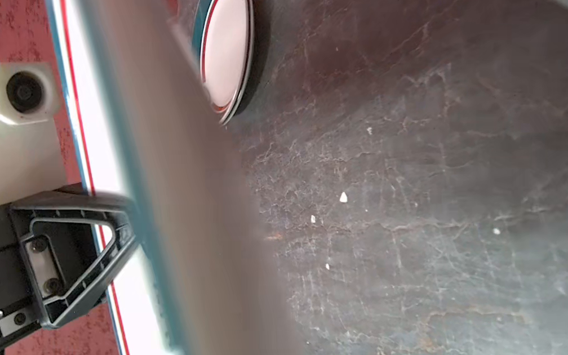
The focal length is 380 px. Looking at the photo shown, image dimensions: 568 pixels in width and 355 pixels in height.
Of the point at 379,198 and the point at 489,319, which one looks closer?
the point at 489,319

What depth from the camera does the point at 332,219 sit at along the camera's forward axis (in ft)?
1.146

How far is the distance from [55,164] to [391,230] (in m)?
0.234

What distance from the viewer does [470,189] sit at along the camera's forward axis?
0.242 m

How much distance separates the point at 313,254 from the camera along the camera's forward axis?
374mm

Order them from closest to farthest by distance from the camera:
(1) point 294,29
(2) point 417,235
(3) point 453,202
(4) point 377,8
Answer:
(3) point 453,202, (2) point 417,235, (4) point 377,8, (1) point 294,29

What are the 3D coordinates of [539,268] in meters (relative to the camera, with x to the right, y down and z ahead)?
(0.128, 0.043, 0.212)

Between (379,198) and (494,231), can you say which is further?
(379,198)

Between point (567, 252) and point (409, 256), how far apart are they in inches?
3.67

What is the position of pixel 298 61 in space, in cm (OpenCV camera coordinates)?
(1.3, -11.1, 39.2)

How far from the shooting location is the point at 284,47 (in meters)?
0.412

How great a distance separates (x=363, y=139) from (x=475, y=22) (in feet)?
0.350

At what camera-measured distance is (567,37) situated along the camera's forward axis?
20.1 centimetres

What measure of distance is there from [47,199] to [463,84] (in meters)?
0.246

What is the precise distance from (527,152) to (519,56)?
0.157ft

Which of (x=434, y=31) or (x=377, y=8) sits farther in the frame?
(x=377, y=8)

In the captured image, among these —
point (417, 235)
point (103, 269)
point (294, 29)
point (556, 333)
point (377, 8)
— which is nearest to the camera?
point (103, 269)

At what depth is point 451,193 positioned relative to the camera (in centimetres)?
25.3

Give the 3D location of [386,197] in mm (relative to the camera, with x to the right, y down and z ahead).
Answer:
(74, 14, 296)

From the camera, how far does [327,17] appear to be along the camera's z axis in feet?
1.157

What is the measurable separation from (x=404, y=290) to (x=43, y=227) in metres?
0.238

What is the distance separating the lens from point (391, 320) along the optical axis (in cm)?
29.3

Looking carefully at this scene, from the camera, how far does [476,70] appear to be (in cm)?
23.8
